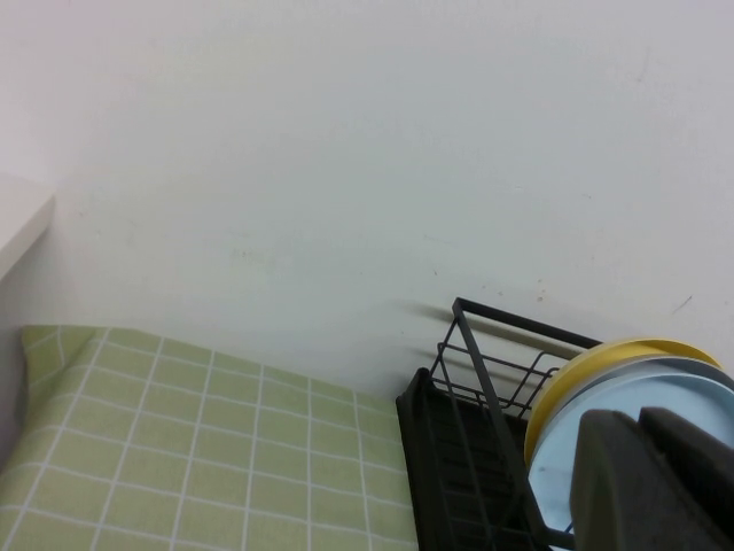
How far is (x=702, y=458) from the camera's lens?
92mm

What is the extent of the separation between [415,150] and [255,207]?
0.167 meters

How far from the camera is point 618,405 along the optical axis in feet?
1.943

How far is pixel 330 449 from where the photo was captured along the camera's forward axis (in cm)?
64.4

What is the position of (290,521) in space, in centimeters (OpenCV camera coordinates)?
(-5.7, 18.5, 54.5)

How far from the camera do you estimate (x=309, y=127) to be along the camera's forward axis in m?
0.653

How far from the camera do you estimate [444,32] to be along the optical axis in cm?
61.9

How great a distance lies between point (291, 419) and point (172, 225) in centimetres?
22.6

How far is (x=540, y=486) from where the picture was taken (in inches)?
23.50

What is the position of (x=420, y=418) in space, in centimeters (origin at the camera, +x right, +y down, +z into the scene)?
(5.8, 13.6, 70.7)

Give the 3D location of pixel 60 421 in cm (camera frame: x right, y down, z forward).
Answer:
(-24.2, 10.9, 55.9)

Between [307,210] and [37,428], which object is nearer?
[37,428]

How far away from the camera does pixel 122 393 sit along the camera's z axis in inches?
24.24

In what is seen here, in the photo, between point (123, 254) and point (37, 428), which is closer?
point (37, 428)

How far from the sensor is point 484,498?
24.82 inches

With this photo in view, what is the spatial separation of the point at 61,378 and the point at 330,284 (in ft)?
0.892

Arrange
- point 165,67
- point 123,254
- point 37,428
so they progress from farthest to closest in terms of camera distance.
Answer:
point 123,254 → point 165,67 → point 37,428

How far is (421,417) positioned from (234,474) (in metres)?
0.216

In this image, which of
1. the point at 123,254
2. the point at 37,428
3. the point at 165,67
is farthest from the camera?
the point at 123,254

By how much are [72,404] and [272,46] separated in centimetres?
35.2

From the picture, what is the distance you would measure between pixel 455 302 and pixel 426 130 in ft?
0.605

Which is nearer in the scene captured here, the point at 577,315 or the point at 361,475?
the point at 361,475

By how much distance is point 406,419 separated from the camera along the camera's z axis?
716mm
